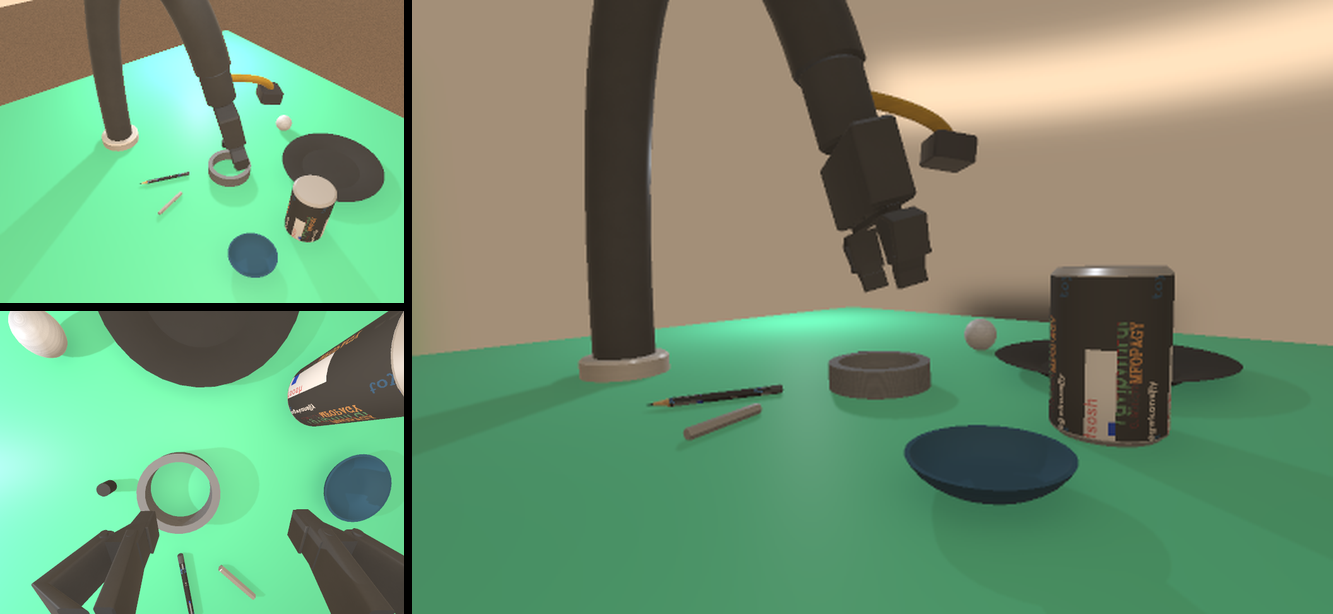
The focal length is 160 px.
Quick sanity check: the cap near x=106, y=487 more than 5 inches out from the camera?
yes
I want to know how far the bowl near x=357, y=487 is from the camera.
8.3 inches
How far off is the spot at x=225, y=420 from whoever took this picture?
7.6 inches
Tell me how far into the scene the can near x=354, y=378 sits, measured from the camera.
4.4 inches
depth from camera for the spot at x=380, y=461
7.6 inches
